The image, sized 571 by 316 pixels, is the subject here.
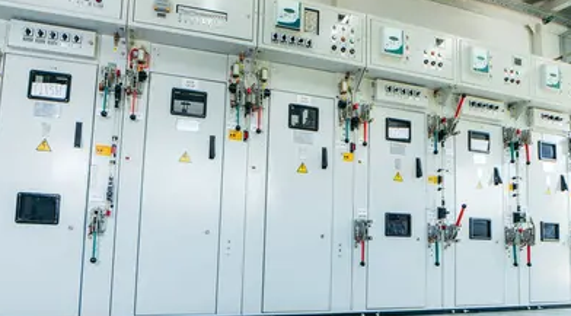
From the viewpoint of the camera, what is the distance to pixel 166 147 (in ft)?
12.1

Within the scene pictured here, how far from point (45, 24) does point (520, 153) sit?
5266 millimetres

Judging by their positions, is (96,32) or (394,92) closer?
(96,32)

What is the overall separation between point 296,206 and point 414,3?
3.54 m

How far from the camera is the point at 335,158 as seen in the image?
4.38 meters

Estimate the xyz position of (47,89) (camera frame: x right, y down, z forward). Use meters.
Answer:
(-1.87, -0.54, 3.33)

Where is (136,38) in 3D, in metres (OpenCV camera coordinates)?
(-1.27, -1.01, 3.63)

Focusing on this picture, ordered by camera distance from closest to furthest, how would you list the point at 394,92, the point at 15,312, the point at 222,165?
the point at 15,312
the point at 222,165
the point at 394,92

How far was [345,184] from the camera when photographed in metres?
4.41

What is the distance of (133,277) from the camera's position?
11.4ft

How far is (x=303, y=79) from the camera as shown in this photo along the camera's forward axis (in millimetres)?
4283

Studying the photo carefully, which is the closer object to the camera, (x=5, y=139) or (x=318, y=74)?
(x=5, y=139)

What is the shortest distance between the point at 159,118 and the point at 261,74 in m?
1.00

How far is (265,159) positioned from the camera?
406 cm

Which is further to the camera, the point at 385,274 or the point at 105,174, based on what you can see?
the point at 385,274

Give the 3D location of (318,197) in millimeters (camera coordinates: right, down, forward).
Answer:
(294, 364, 4254)

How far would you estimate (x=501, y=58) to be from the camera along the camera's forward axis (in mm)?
5210

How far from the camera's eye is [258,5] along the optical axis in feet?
12.6

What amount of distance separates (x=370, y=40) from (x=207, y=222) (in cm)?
233

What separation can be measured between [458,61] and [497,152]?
1244mm

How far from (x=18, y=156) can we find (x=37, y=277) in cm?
92

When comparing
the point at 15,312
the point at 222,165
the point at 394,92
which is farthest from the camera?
the point at 394,92

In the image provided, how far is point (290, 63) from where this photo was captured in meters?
4.22
